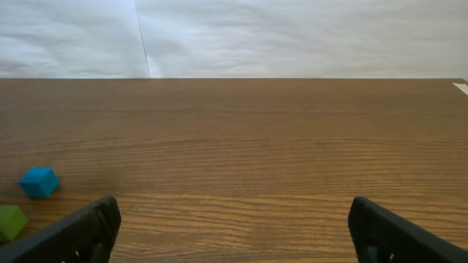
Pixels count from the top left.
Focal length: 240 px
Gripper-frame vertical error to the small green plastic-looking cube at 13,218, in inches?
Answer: 5.0 inches down
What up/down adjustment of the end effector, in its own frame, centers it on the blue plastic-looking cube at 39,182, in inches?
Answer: 4.7 inches down
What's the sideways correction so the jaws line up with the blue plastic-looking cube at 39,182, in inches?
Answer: 9.6 inches to the left
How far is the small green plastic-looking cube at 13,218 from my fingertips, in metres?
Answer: 0.288 metres
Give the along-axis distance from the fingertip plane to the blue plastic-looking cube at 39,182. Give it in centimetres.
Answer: 15.4 centimetres
